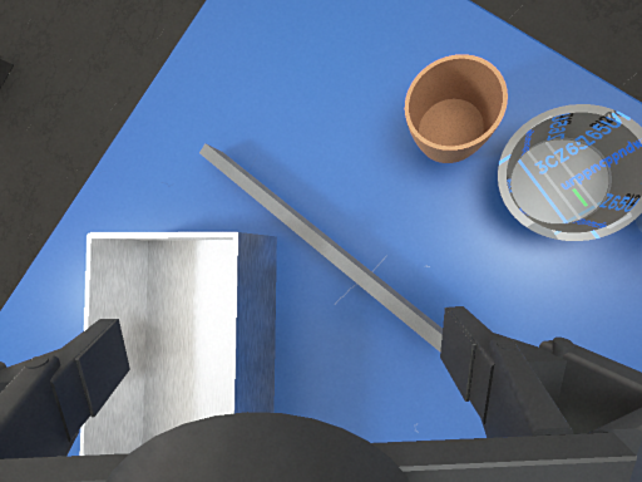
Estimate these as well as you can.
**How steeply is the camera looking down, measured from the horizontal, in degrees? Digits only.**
72

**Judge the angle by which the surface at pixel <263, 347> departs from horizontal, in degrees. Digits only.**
90

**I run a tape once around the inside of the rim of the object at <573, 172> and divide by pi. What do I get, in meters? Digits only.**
0.059

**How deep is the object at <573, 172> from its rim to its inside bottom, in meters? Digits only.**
0.023

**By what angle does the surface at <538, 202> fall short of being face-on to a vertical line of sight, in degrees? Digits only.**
0

